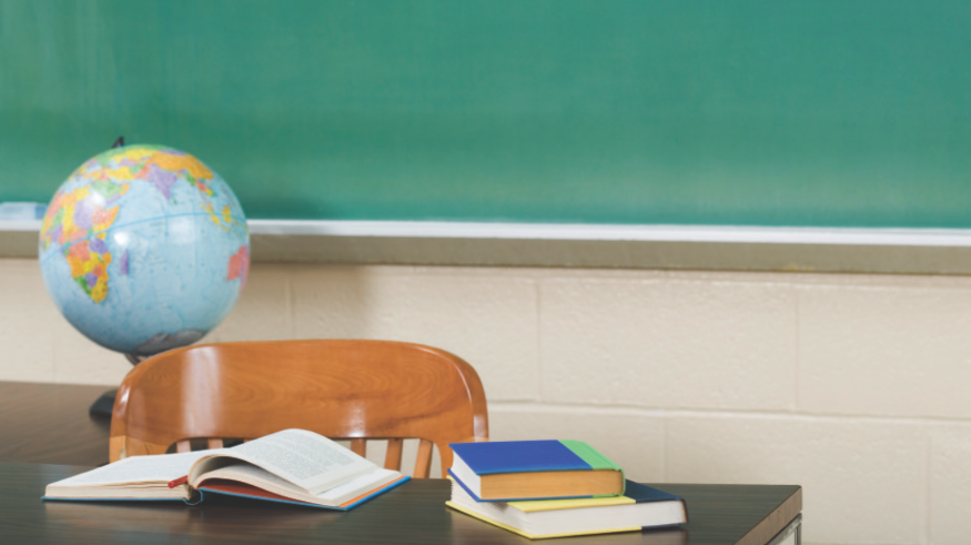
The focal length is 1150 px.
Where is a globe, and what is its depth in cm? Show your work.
Pixel: (143, 250)
Endpoints: (110, 347), (176, 150)
Apparent span = sqrt((176 - 110)^2 + (347 - 150)^2) = 208 px
Real span: about 29.1 cm
Distance from the camera = focal length * real span / apparent span = 1150 * 29.1 / 208 = 160.9 cm
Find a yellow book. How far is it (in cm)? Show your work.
Pixel: (576, 513)
Endpoints: (445, 504), (687, 511)
Apparent span = sqrt((687 - 445)^2 + (511 - 504)^2) = 242 px
Real span: about 19.9 cm
Distance from the camera = focal length * real span / apparent span = 1150 * 19.9 / 242 = 94.6 cm
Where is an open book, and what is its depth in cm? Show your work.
Pixel: (240, 473)
Endpoints: (47, 486), (406, 476)
Apparent span = sqrt((406 - 47)^2 + (486 - 476)^2) = 359 px
Real span: about 33.0 cm
Distance from the camera = focal length * real span / apparent span = 1150 * 33.0 / 359 = 105.7 cm
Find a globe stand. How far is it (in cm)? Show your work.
Pixel: (111, 394)
Endpoints: (94, 417), (138, 355)
Apparent span = sqrt((138 - 94)^2 + (417 - 355)^2) = 76 px
Real span: about 10.9 cm
Distance from the camera = focal length * real span / apparent span = 1150 * 10.9 / 76 = 164.9 cm
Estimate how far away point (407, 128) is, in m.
1.940
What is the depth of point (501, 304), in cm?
191.4
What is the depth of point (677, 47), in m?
1.812
